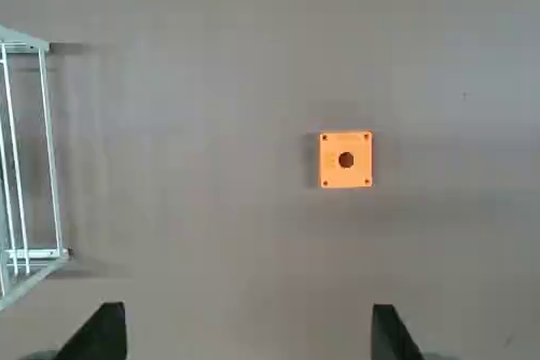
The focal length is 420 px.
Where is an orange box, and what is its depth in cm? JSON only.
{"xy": [344, 150], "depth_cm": 57.7}
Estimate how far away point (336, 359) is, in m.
0.653
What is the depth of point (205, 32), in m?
0.583
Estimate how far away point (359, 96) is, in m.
0.600
